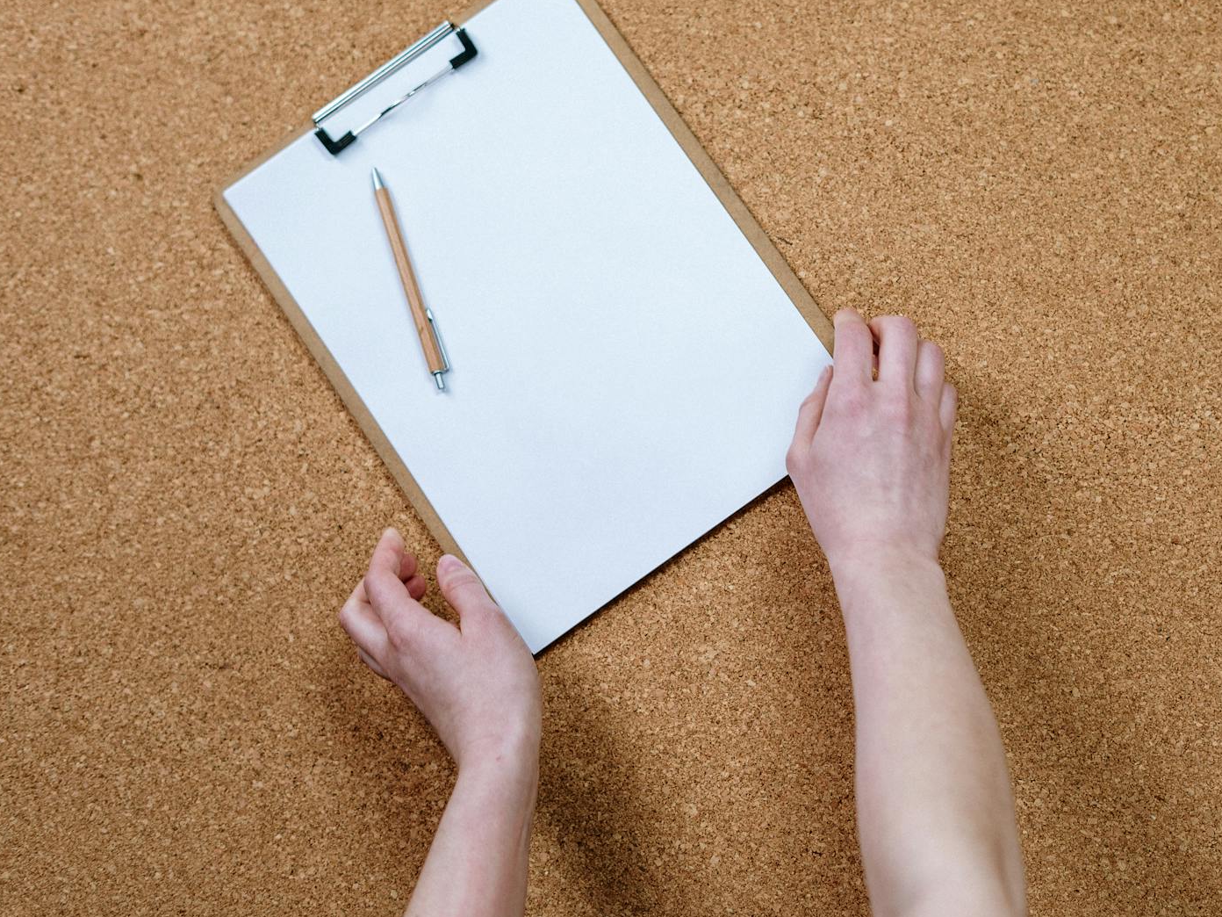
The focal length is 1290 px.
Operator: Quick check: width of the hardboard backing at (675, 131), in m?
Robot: 0.233 metres
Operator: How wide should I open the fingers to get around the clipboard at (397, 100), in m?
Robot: 0.252 metres
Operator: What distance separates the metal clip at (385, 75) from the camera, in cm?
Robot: 68.8 centimetres
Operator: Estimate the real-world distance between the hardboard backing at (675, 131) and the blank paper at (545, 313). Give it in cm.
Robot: 11.9 centimetres
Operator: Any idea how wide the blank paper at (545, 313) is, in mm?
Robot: 217 millimetres
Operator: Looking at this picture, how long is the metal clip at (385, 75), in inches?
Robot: 3.8 inches
